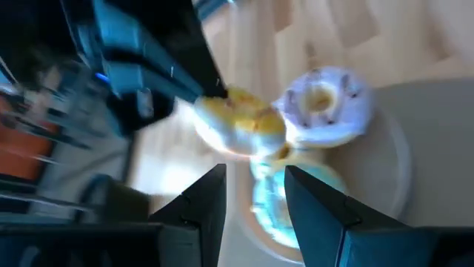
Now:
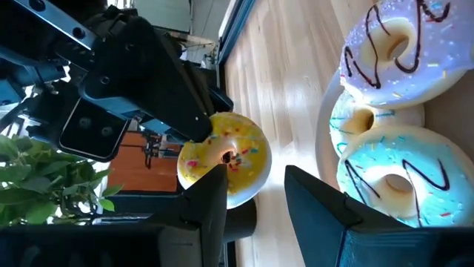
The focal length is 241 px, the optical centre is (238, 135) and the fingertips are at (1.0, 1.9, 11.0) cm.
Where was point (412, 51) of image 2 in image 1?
[333, 110]
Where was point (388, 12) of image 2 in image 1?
[324, 78]
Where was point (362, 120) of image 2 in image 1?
[282, 149]
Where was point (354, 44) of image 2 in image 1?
[297, 91]
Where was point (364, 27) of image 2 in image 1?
[306, 81]
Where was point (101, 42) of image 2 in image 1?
out of view
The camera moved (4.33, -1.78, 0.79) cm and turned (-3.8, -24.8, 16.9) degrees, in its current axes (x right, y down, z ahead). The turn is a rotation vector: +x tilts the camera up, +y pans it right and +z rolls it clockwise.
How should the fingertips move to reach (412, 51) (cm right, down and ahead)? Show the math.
Same point in image 1: (333, 110)
Lens distortion: small
Without the rotation = (333, 110) rotated by (3.8, 24.8, -16.9) degrees = (471, 27)
Parallax in x = 471 - 412 = 59 px
Pixels from centre = 471 - 238 = 233 px
Depth = (focal length × move right - pixels from centre × move ahead) / parallax = (241 × 4.33 - 233 × 0.79) / 59 = (1043.53 - 184.07) / 59 = 859.46 / 59 = 14.6 cm
Right of the camera = (x - centre x) × depth / focal length = (412 - 238) × 14.6 / 241 = 10.5 cm
Down from the camera = (y - centre y) × depth / focal length = (51 - 135) × 14.6 / 241 = -5.1 cm
Offset = (right, down, depth) - fingertips = (10.5, -5.1, 14.6) - (1.0, 1.9, 11.0) = (9.5, -7.0, 3.6) cm
Between the fingers? no
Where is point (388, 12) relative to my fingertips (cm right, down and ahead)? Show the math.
Same point in image 1: (324, 78)
Lens distortion: small
Without the rotation = (324, 78) rotated by (3.8, 24.8, -16.9) degrees = (443, -8)
Parallax in x = 443 - 388 = 55 px
Pixels from centre = 443 - 238 = 205 px
Depth = (focal length × move right - pixels from centre × move ahead) / parallax = (241 × 4.33 - 205 × 0.79) / 55 = (1043.53 - 161.95) / 55 = 881.58 / 55 = 16.0 cm
Right of the camera ≈ 10.1 cm
Down from the camera ≈ -8.3 cm
Offset = (right, down, depth) - fingertips = (10.1, -8.3, 16.0) - (1.0, 1.9, 11.0) = (9.1, -10.2, 5.0) cm
Between the fingers? no
